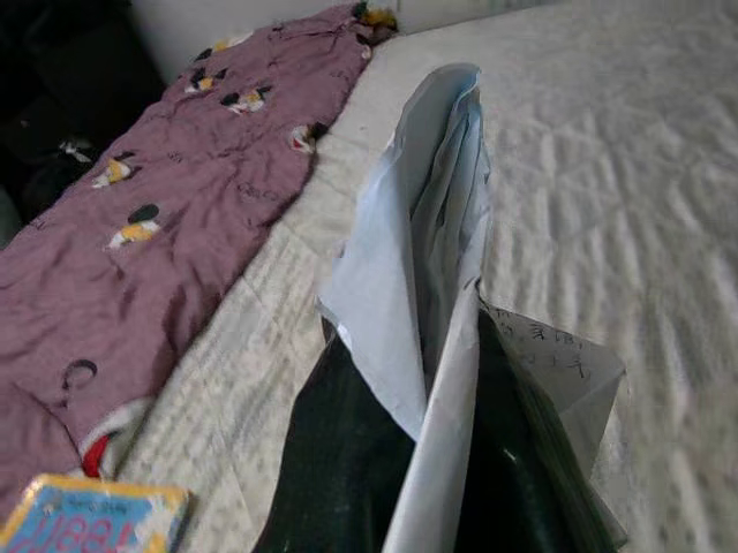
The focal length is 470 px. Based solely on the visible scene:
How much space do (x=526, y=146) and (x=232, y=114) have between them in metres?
0.67

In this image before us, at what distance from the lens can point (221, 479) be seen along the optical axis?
0.41 metres

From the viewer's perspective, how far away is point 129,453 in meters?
0.46

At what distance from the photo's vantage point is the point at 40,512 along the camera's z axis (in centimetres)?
41.6

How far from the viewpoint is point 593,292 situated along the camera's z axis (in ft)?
1.44

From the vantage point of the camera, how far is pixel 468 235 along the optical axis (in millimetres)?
81

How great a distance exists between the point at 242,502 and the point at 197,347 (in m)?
0.21

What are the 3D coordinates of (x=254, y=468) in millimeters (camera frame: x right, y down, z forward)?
(-97, 169, 405)

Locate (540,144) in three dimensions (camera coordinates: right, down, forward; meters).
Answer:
(0.239, -0.177, 0.645)

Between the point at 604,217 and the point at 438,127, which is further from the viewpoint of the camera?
the point at 604,217

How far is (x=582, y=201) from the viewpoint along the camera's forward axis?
1.761 feet

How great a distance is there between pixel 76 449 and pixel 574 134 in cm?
69.7

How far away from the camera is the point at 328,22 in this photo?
46.79 inches

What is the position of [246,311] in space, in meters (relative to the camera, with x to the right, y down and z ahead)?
(-0.145, 0.047, 0.566)

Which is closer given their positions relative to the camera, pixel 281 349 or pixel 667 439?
pixel 667 439

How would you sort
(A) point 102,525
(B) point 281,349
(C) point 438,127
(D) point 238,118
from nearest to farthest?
(C) point 438,127
(A) point 102,525
(B) point 281,349
(D) point 238,118

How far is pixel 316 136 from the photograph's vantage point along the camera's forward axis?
866mm

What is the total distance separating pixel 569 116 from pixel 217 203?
0.55 meters

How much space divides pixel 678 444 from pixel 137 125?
4.098ft

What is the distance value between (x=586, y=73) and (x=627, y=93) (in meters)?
0.11

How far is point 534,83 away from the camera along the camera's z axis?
2.580ft

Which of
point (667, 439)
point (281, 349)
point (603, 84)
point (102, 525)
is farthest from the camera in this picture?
point (603, 84)

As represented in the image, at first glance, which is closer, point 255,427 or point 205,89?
point 255,427
